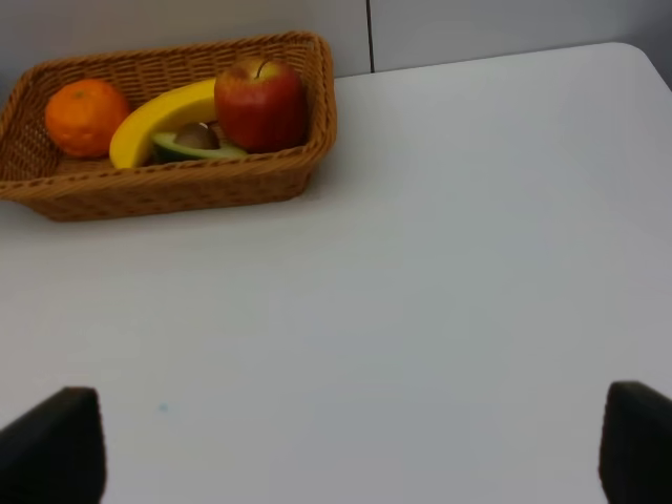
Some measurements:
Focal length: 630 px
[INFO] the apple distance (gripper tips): 42.6 centimeters
